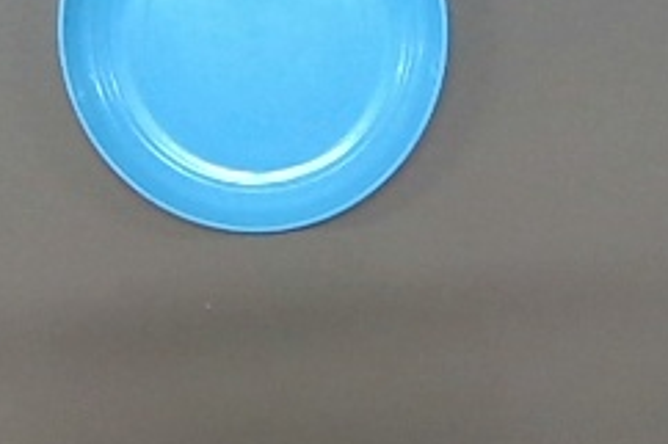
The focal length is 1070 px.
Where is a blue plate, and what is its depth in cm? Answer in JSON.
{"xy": [255, 28], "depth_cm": 55.4}
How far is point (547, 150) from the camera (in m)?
0.582
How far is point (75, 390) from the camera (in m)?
0.622
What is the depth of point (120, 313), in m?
0.608
